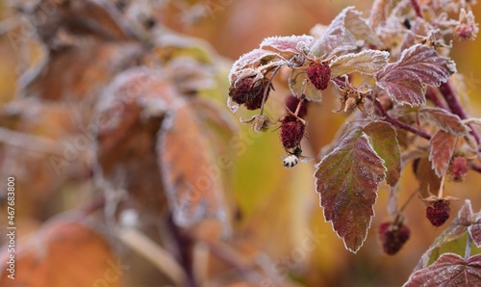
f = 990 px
[INFO] the raspberry near (291, 131) camera distance: 453 millimetres
[INFO] distance camera to the dried raspberry near (249, 92): 448 millimetres
[INFO] range to the green leaf near (350, 187): 462 millimetres
[INFO] camera range to point (354, 180): 461 millimetres
[INFO] point (362, 147) camera distance: 465 millimetres
[INFO] distance the raspberry near (291, 131) to the dried raspberry near (249, 92): 27 millimetres
